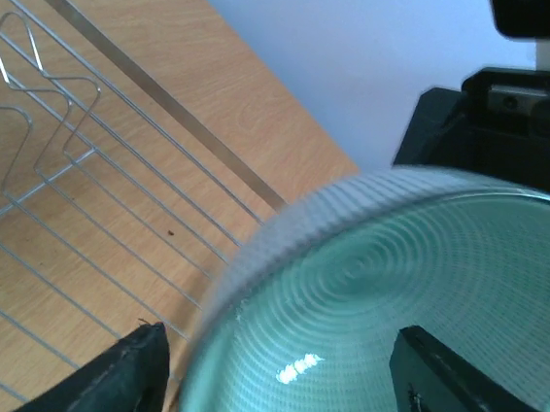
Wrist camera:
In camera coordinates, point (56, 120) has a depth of 350 millimetres.
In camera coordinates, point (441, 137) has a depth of 151 millimetres.
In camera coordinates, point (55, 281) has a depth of 276 millimetres.
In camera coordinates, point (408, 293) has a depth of 138 millimetres.
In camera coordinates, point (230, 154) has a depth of 493 millimetres.
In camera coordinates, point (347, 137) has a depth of 778 millimetres.
